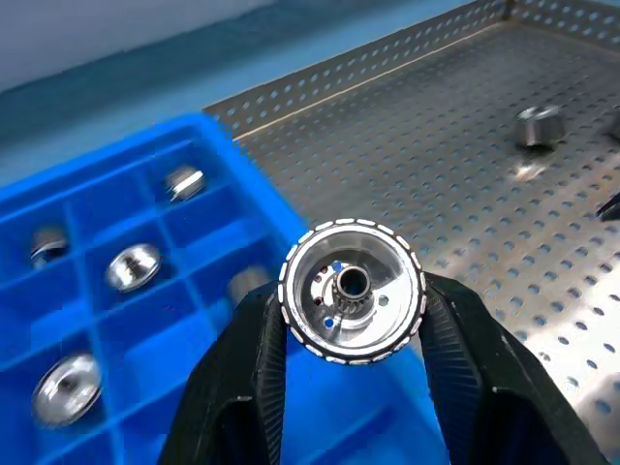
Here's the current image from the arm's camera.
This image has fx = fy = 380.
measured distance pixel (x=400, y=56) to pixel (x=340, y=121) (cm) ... 13.2
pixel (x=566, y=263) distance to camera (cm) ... 24.0
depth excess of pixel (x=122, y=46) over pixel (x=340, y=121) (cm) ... 6.8
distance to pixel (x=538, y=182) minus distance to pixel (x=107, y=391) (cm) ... 11.7
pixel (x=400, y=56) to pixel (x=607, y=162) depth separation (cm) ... 13.1
